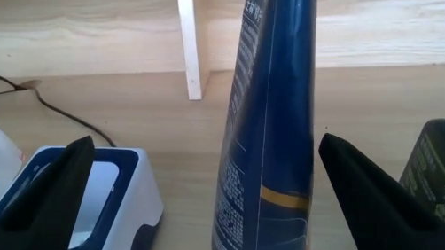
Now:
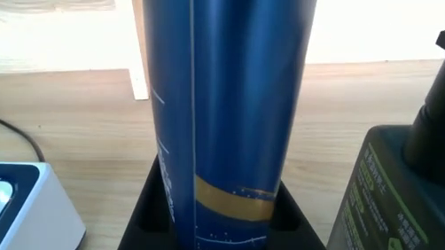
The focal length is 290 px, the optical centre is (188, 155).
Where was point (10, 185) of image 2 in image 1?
[116, 166]
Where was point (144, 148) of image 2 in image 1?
[200, 143]
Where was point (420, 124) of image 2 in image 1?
out of view
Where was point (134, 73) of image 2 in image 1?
[190, 75]
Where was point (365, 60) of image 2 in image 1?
[411, 62]
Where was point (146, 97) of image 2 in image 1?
[200, 96]
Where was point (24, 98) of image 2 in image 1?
[89, 98]
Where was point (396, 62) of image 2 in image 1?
[444, 64]
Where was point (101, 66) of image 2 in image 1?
[155, 69]
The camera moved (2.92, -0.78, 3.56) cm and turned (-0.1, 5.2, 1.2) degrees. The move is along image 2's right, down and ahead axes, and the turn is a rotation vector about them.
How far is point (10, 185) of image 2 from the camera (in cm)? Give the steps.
Match in image 1: (116, 166)
Lens distortion: small
Corrected for the turn = (116, 166) rotated by (0.1, -5.2, -1.2) degrees = (88, 168)
Disparity in x = 88 - 10 = 78 px
Pixels from centre = 88 - 188 = -100 px
Depth = (focal length * move right - pixels from centre * move ahead) / disparity = (290 * 2.92 - (-100) * 3.56) / 78 = (846.8 - (-356)) / 78 = 1202.8 / 78 = 15.4 cm
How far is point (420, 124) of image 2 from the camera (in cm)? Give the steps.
Match in image 1: out of view, so can't triangulate
Estimated depth: about 8.8 cm
